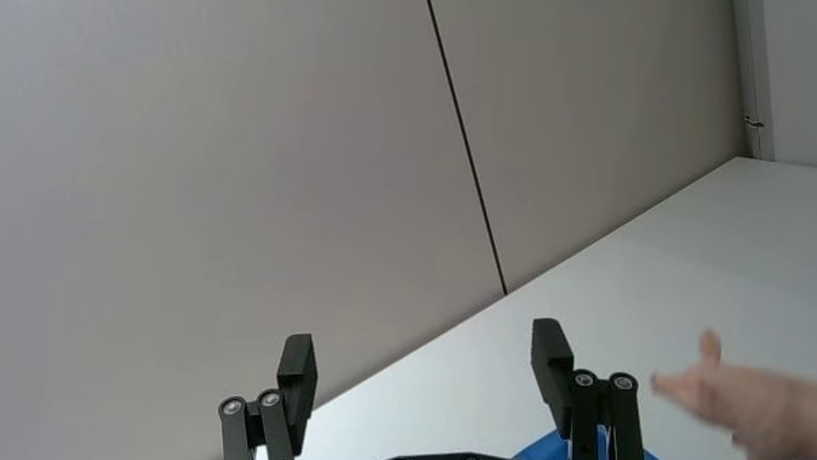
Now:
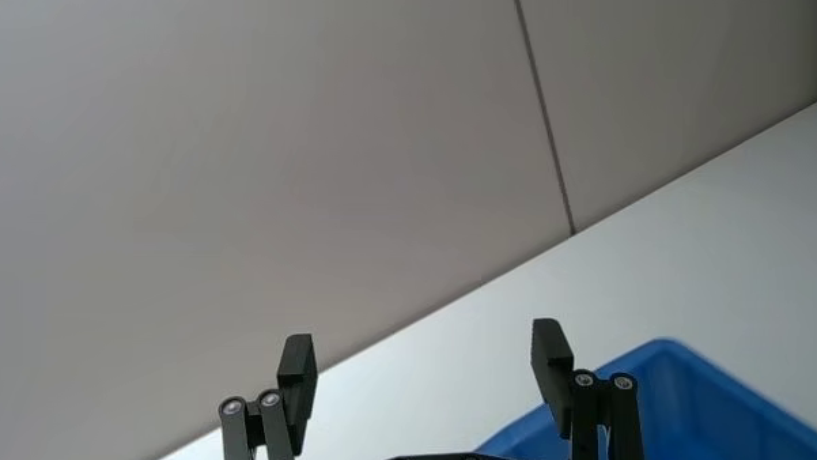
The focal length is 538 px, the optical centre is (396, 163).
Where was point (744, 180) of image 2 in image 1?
[660, 241]
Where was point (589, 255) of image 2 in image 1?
[515, 319]
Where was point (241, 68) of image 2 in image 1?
[152, 132]
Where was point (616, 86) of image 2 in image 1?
[539, 149]
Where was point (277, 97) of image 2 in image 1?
[192, 162]
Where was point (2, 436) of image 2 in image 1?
out of view
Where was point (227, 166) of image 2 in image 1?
[134, 235]
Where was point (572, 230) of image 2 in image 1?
[505, 290]
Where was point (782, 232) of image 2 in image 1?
[695, 294]
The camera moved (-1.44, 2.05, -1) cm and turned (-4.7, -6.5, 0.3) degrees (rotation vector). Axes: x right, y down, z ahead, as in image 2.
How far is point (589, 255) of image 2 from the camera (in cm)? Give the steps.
Match in image 1: (515, 319)
Lens distortion: small
Corrected for the turn = (515, 319) rotated by (4.7, 6.5, -0.3) degrees = (579, 276)
Parallax in y = 276 - 255 = 21 px
Pixels from centre = 276 - 163 = 113 px
Depth = (focal length * move down - pixels from centre * move ahead) / parallax = (538 * 2.05 - 113 * (-1)) / 21 = (1102.9 - (-113)) / 21 = 1215.9 / 21 = 57.9 cm
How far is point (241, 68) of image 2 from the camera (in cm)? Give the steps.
Match in image 1: (152, 132)
Lens distortion: small
Corrected for the turn = (152, 132) rotated by (4.7, 6.5, -0.3) degrees = (220, 91)
Parallax in y = 91 - 68 = 23 px
Pixels from centre = 91 - 163 = -72 px
Depth = (focal length * move down - pixels from centre * move ahead) / parallax = (538 * 2.05 - (-72) * (-1)) / 23 = (1102.9 - 72) / 23 = 1030.9 / 23 = 44.8 cm
